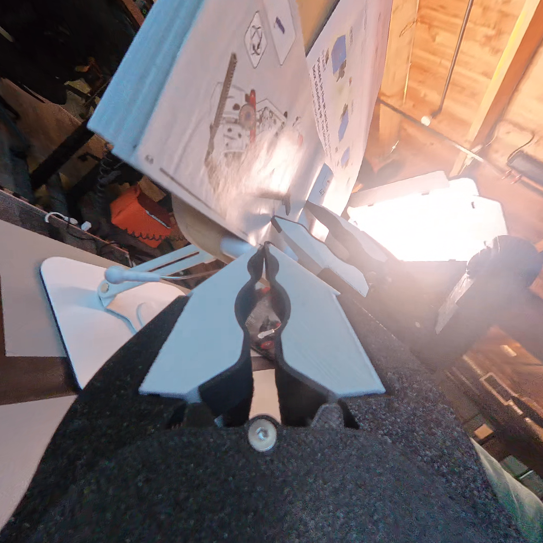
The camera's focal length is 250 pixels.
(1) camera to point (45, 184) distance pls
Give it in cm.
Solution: 156.5
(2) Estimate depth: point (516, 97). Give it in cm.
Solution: 238.9
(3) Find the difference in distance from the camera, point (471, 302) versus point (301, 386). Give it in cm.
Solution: 11.0
